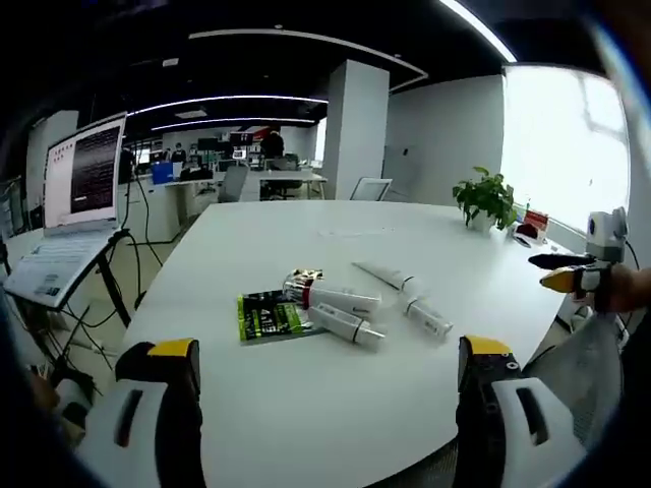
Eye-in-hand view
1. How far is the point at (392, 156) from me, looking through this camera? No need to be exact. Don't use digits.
three hundred sixty-six centimetres
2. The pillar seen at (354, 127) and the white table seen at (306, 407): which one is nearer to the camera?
the white table
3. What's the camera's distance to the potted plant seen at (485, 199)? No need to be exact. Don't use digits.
eighty-four centimetres
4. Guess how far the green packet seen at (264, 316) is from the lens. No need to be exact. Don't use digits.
thirty-two centimetres
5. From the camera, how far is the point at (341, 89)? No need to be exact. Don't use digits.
two hundred fifty-two centimetres
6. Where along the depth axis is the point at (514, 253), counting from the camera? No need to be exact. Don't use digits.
sixty-eight centimetres
